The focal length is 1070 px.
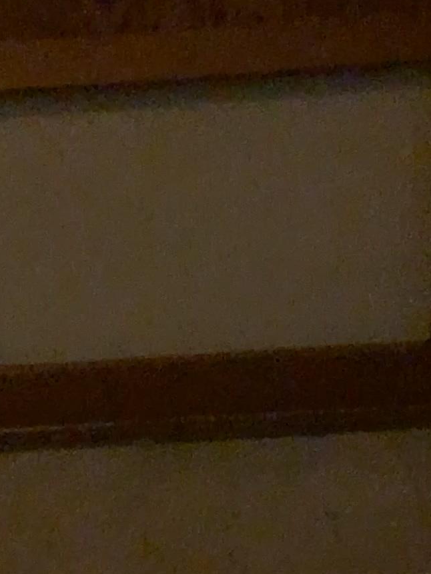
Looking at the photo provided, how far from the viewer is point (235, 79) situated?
2.27 metres

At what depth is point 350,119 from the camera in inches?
91.7

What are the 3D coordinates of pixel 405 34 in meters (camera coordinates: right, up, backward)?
(0.39, 0.52, -2.24)

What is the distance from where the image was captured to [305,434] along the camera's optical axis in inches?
102

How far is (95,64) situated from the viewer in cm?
222

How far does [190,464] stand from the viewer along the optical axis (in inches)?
98.7

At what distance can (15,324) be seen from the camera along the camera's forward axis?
248cm

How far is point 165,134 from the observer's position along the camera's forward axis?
7.60 feet

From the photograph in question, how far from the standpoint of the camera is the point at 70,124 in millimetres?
2289

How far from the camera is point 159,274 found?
245 cm
